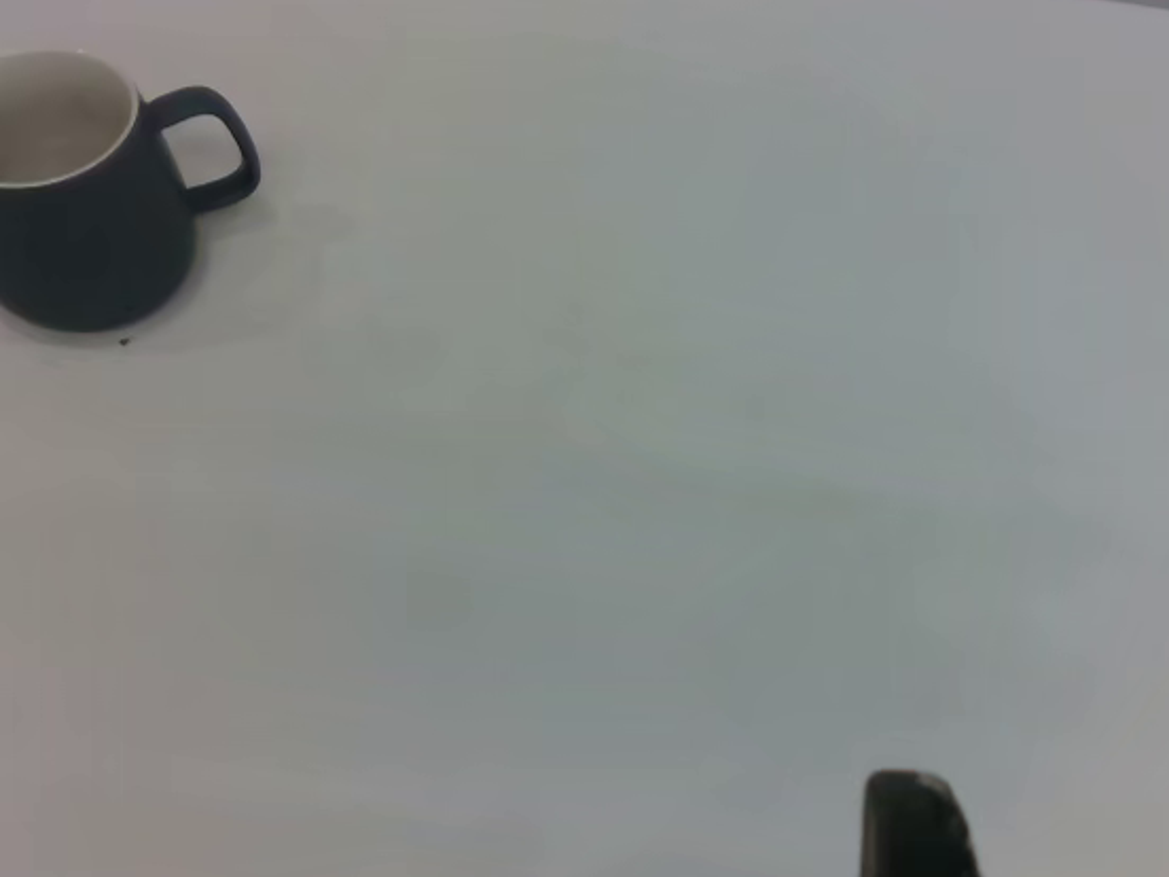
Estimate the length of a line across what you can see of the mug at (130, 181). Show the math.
Actual span ≈ 10.3 cm
Endpoints: (130, 81), (130, 325)
Span in pixels = 325 − 81 = 244 px
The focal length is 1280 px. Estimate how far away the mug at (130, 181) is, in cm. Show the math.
Distance = focal length × actual span / span in pixels = 1280 × 10.3 / 244 = 54.0 cm
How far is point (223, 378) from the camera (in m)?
0.551
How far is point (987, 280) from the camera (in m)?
0.613
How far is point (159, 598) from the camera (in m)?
0.499
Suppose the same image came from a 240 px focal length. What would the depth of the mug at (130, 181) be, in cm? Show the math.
Distance = focal length × actual span / span in pixels = 240 × 10.3 / 244 = 10.1 cm
